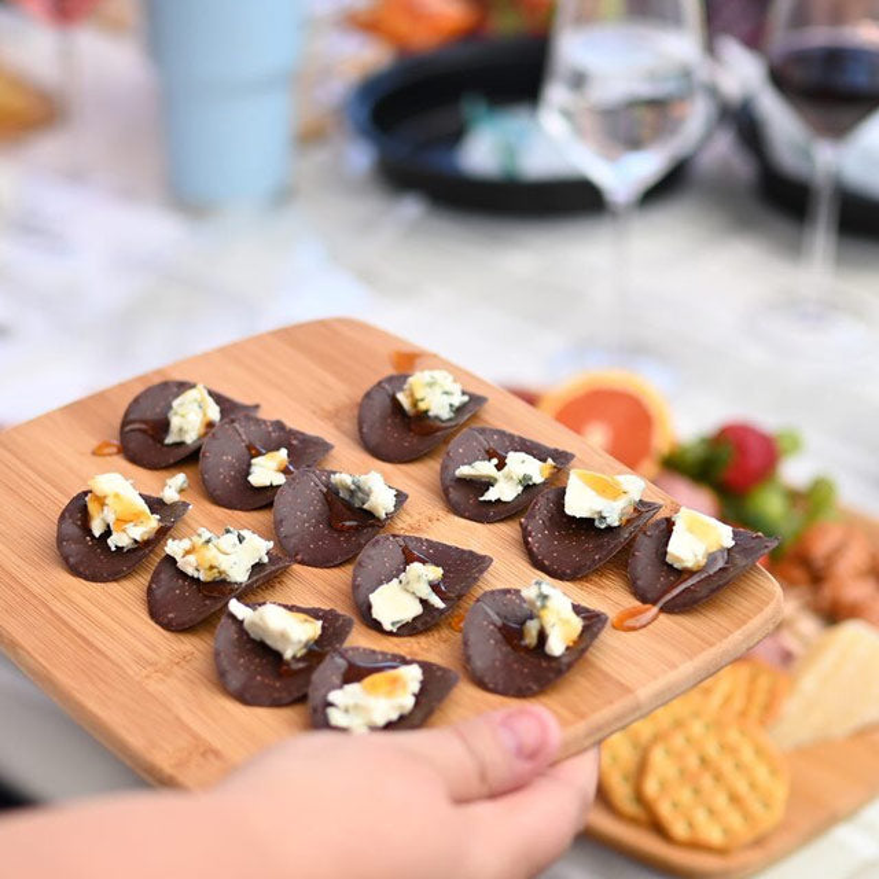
Comparing the wine glass stem at <822, 227> and the strawberry at <746, 456>, the smaller distance from the camera belongs to the strawberry.
The depth at the lattice cracker at <714, 783> is 99.0 cm.
To grasp the lattice cracker at <714, 783>, the gripper must open about 5.2 cm.
Looking at the black pan at <437, 125> and the sliced grapefruit at <615, 416>, what sits nearer the lens is the sliced grapefruit.
